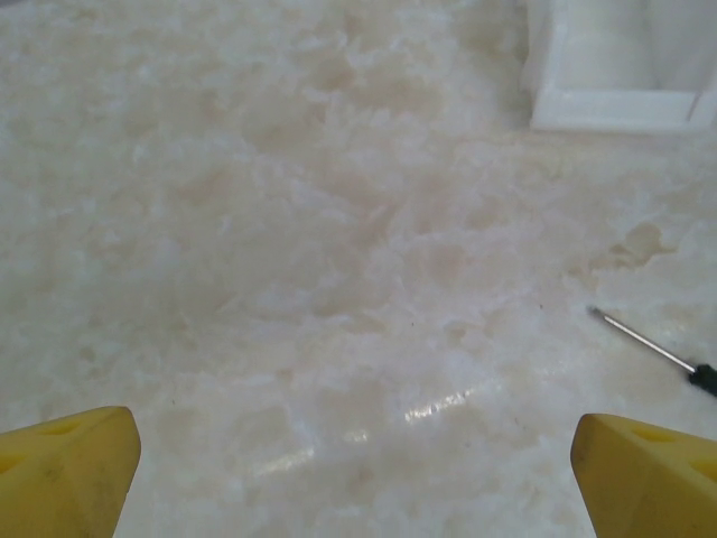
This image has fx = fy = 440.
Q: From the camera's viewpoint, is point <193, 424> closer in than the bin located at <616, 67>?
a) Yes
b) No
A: a
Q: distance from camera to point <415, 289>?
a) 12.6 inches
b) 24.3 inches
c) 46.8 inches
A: a
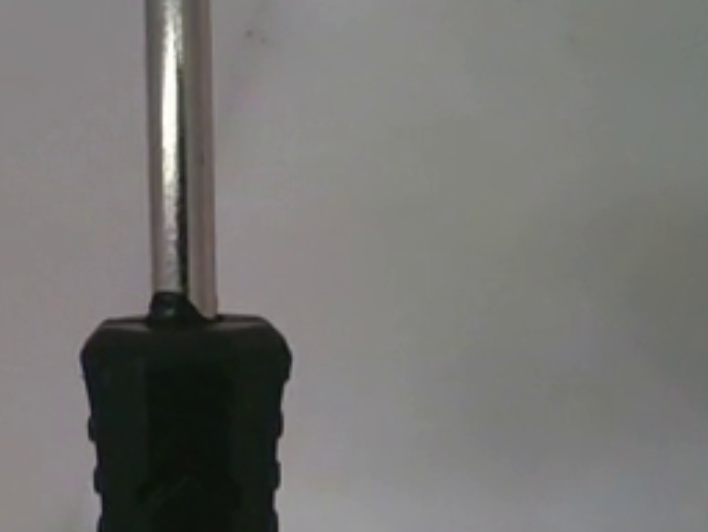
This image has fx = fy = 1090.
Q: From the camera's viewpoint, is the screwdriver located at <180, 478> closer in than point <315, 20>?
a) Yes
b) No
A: a
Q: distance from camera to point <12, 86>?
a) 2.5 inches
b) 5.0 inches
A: b
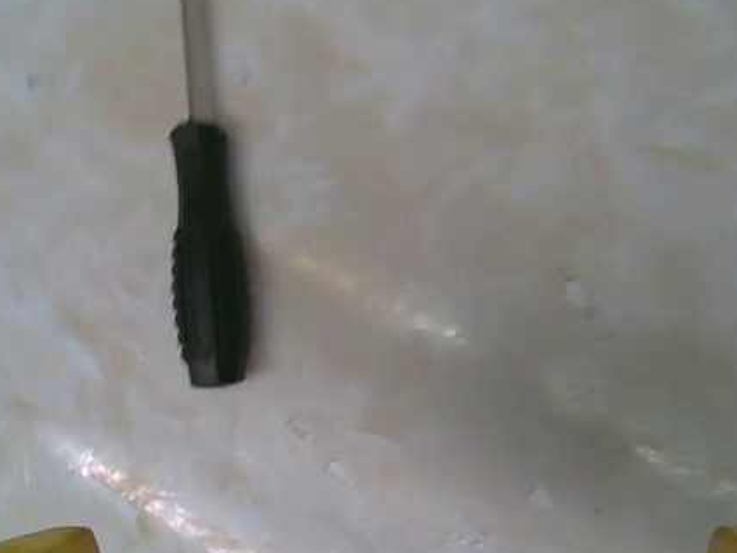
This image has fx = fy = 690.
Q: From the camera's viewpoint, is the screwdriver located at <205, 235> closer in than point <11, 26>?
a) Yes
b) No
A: a
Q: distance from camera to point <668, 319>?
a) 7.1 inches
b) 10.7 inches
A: a
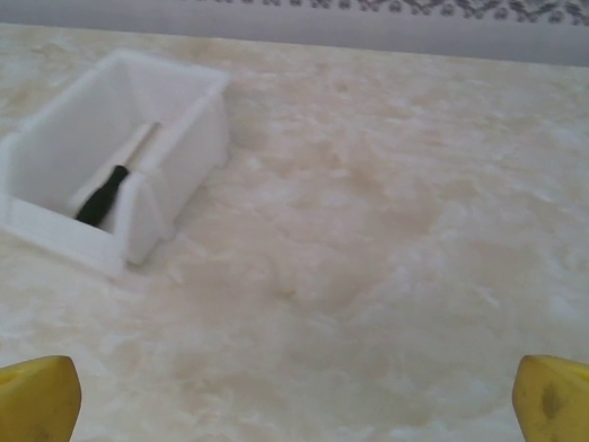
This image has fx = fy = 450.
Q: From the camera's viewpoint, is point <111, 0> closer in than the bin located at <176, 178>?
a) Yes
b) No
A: b
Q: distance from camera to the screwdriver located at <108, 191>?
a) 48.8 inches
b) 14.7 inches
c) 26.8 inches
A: b
